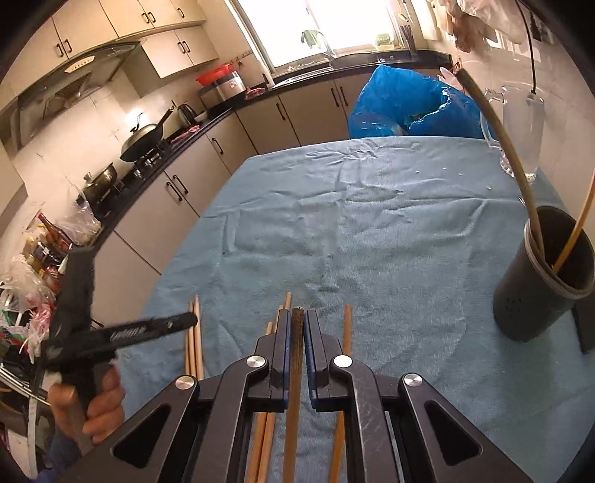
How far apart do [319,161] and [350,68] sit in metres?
1.032

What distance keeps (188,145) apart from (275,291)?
3.797 feet

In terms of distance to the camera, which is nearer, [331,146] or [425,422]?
[425,422]

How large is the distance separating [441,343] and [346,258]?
14.3cm

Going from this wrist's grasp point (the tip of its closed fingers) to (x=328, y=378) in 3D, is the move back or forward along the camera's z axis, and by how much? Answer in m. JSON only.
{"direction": "back", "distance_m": 0.055}

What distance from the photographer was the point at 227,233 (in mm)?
376

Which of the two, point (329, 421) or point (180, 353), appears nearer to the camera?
point (329, 421)

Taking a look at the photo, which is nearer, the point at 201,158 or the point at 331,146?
the point at 331,146

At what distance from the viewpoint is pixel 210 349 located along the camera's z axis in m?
0.245

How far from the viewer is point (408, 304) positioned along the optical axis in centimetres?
19.9

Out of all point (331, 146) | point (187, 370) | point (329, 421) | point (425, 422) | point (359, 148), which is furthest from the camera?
point (331, 146)

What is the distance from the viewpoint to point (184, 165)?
41.10 inches

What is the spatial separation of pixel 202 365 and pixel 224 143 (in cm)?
139.5

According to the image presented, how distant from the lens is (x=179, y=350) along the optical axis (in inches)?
10.13

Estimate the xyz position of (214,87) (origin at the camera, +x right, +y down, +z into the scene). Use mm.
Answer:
(-529, -1140, 1146)

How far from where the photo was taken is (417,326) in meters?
0.182

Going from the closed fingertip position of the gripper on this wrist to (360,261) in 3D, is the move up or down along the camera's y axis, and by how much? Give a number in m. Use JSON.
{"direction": "up", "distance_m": 0.032}

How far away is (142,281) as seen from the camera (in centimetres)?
86.7

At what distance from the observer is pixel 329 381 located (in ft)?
0.241

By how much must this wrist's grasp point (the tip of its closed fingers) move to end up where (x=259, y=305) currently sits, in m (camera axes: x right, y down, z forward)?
(-0.041, 0.020, 0.133)

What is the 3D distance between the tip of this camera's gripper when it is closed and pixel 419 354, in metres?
0.126

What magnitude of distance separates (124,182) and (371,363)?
1491mm

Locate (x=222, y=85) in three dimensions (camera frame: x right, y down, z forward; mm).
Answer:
(-472, -1147, 1148)

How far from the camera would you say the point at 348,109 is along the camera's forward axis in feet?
3.711

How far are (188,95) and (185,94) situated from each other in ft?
0.118

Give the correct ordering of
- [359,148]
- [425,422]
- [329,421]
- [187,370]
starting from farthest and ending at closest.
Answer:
1. [359,148]
2. [187,370]
3. [329,421]
4. [425,422]

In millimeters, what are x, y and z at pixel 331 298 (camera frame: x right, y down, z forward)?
(40, 44, 235)
